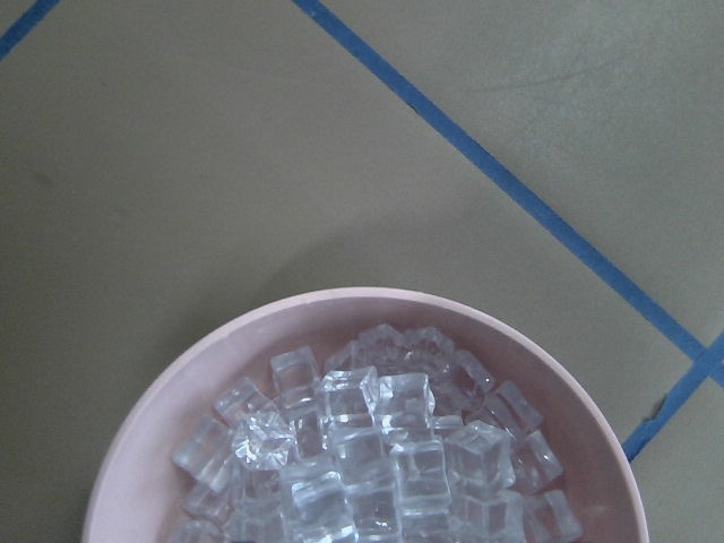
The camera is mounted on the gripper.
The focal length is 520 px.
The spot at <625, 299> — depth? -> Estimated at 284 millimetres.
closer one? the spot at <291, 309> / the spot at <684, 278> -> The closer one is the spot at <291, 309>.
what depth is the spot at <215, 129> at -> Around 289 millimetres.
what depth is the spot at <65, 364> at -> Approximately 282 millimetres.
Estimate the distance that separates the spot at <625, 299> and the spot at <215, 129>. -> That's roughly 243 millimetres.
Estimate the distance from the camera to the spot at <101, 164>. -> 288 millimetres, roughly.
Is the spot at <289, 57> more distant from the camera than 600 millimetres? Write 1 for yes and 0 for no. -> 0
